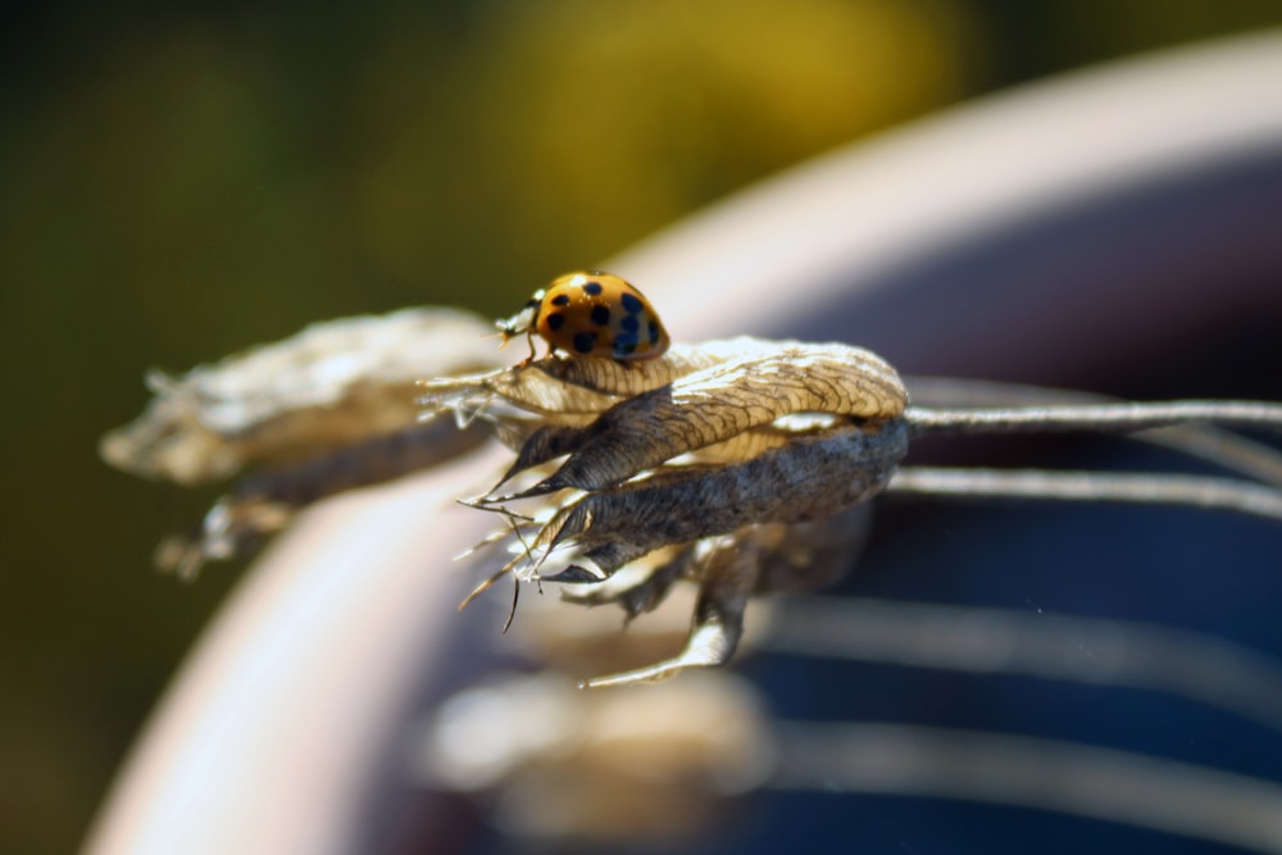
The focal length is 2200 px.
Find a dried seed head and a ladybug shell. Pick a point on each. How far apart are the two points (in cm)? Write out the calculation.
Dried seed head: pixel (691, 469), depth ≈ 8.7 cm
Ladybug shell: pixel (599, 318), depth ≈ 9.3 cm
Difference across the image ≈ 0.7 cm
Depth difference = 9.3 − 8.7 = 0.6 cm
Straight-line distance = √(difference across the image² + depth difference²) = √(0.7² + 0.6²) = 0.9 cm
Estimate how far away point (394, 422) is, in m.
0.102
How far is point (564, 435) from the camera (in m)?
0.088
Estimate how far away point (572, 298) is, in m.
0.097
